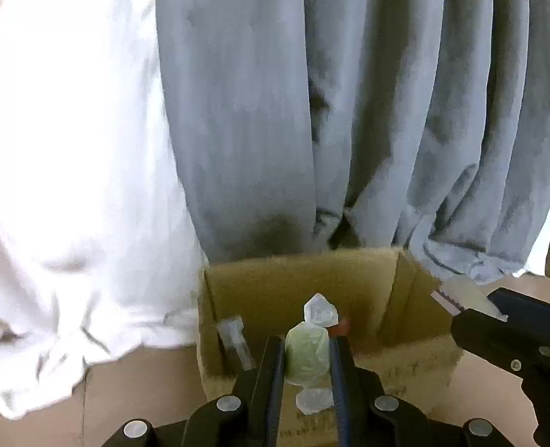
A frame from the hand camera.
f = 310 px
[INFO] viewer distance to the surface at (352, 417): 7.0 centimetres
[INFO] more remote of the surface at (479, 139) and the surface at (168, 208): the surface at (479, 139)
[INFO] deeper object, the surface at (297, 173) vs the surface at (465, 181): the surface at (465, 181)
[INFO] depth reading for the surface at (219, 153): 36.1 centimetres
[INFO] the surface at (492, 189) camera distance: 42.6 centimetres
